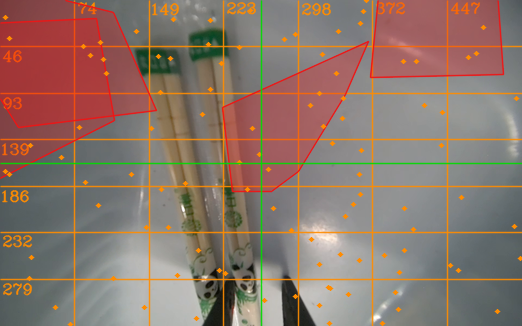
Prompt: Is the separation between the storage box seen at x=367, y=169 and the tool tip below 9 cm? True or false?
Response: True

